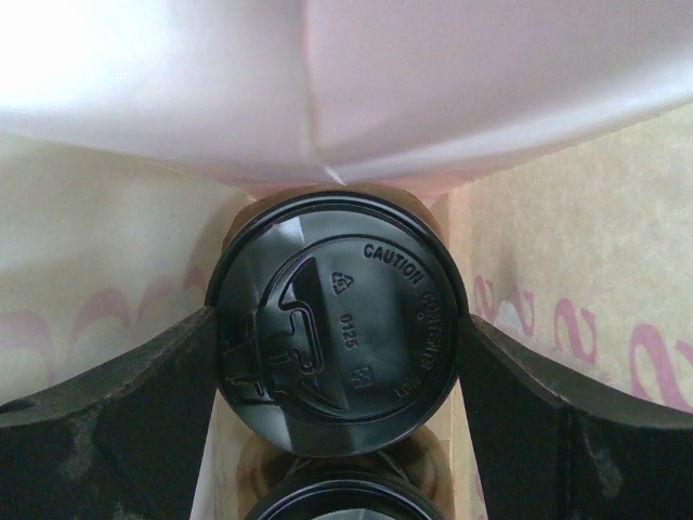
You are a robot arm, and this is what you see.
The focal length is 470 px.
Relative to the camera, the spot at (321,242) sits at a depth of 14.1cm.
The distance between the lens and the spot at (152,443) is 9.4cm.
The distance from the camera to the spot at (492,390) exceeds that to the spot at (606,480) by 4.8cm.
As for the spot at (132,430) and the spot at (262,234), the farther away is the spot at (262,234).
From the viewpoint of this photo, the spot at (331,264) is 14.2cm away.
